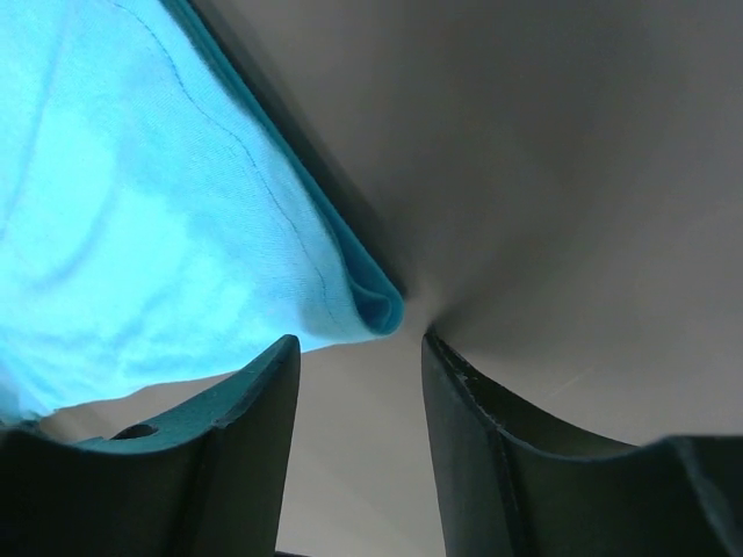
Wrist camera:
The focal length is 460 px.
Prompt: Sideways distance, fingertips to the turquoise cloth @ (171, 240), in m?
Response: 0.071 m left

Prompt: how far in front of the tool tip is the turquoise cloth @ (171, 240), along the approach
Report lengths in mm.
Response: roughly 40 mm

